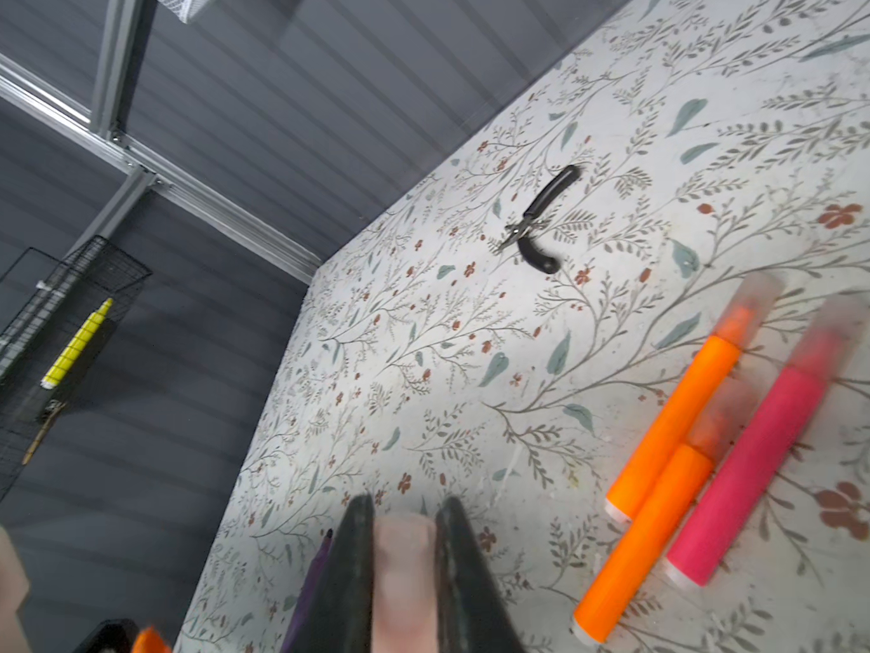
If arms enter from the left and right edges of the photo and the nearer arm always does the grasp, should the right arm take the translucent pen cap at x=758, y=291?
yes

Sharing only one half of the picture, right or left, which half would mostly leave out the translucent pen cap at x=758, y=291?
left

